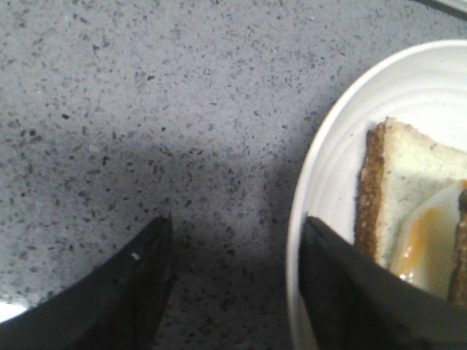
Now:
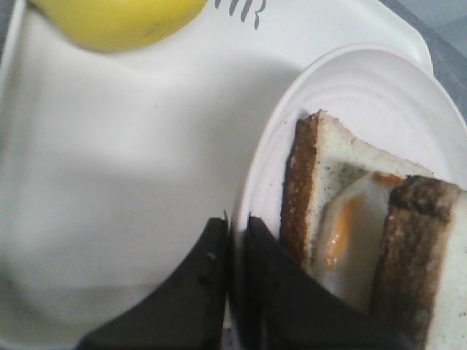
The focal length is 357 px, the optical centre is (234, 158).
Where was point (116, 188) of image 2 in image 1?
out of view
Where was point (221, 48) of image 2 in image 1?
out of view
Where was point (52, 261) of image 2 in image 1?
out of view
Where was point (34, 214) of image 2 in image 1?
out of view
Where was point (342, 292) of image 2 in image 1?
out of view
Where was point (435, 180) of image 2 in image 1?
out of view
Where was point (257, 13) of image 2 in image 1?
out of view
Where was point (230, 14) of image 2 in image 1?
out of view
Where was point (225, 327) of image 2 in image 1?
out of view
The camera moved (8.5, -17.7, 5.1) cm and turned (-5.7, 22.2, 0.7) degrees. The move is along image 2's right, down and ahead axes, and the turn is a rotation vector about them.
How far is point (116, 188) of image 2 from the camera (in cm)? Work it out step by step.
Match in image 1: out of view, so can't triangulate
Depth ≈ 17.1 cm
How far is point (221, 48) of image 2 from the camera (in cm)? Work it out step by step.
Match in image 1: out of view, so can't triangulate
Depth ≈ 22.6 cm
